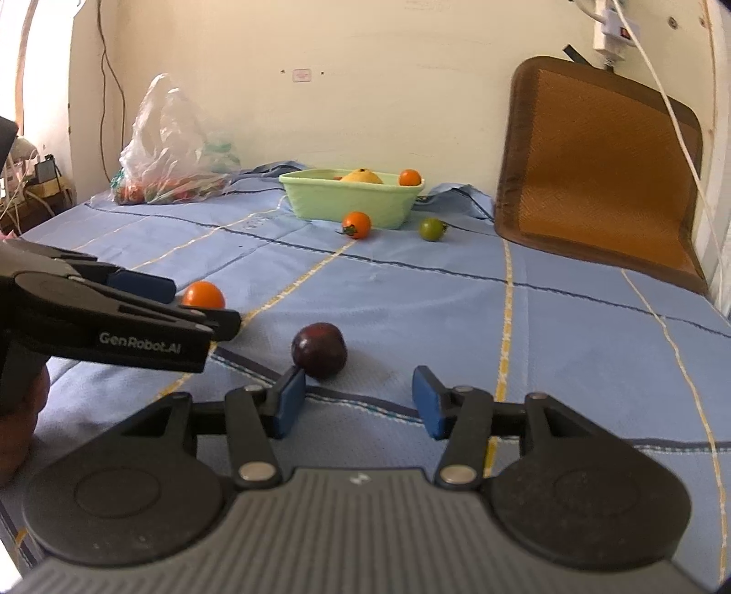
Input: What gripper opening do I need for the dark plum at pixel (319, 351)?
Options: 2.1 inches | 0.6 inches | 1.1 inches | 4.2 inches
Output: 1.1 inches
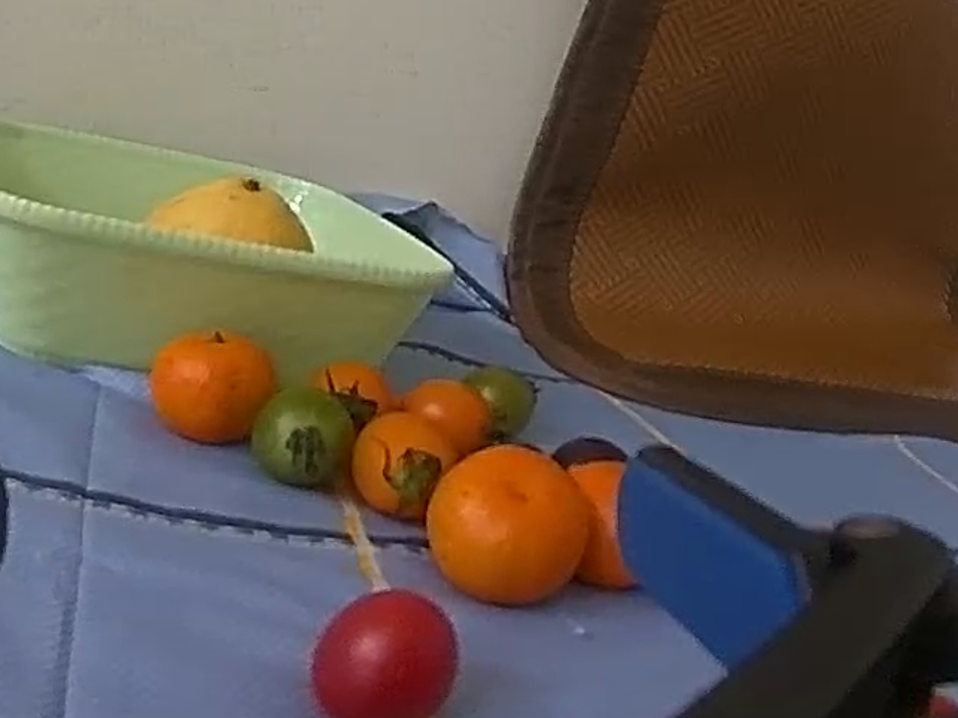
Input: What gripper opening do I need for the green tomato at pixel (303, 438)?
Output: 1.1 inches
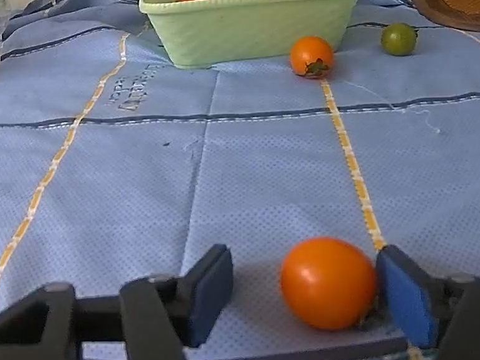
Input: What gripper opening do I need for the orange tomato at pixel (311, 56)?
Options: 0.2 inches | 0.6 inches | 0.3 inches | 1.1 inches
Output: 1.1 inches
